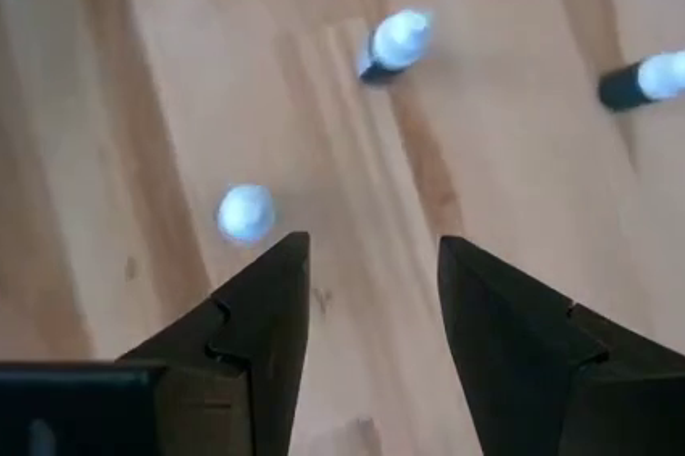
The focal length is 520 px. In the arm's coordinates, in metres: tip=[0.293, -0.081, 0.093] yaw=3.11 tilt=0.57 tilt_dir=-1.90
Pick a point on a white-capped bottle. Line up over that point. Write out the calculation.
White-capped bottle: at (400, 39)
Spot straight below the gripper: (320, 267)
Offset right in the image ~ 0.020 m
Offset up in the image ~ 0.074 m
Image right, in the arm's axes = (cos(yaw), sin(yaw)) = (cos(3.11), sin(3.11)) = (-1.000, 0.032)
Image up, in the arm's axes = (-sin(yaw), cos(yaw)) = (-0.032, -1.000)
Move = offset right * image right + offset up * image up = 0.020 * (-1.000, 0.032) + 0.074 * (-0.032, -1.000) = (-0.022, -0.073) m
New position = tip + move = (0.293, -0.081) + (-0.022, -0.073) = (0.271, -0.154) m
Distance to move = sqrt((-0.022)**2 + (-0.073)**2) = 0.076 m
Lined up to begin with (within 0.02 m)? 0.076 >= 0.02, so no
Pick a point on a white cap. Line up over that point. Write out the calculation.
White cap: at (245, 216)
Spot straight below the gripper: (320, 267)
Offset right in the image ~ -0.029 m
Offset up in the image ~ 0.014 m
Image right, in the arm's axes = (cos(yaw), sin(yaw)) = (cos(3.11), sin(3.11)) = (-1.000, 0.032)
Image up, in the arm's axes = (-sin(yaw), cos(yaw)) = (-0.032, -1.000)
Move = offset right * image right + offset up * image up = -0.029 * (-1.000, 0.032) + 0.014 * (-0.032, -1.000) = (0.029, -0.015) m
New position = tip + move = (0.293, -0.081) + (0.029, -0.015) = (0.322, -0.096) m
Distance to move = sqrt(0.029**2 + (-0.015)**2) = 0.033 m
Lined up to begin with (within 0.02 m)? 0.033 >= 0.02, so no
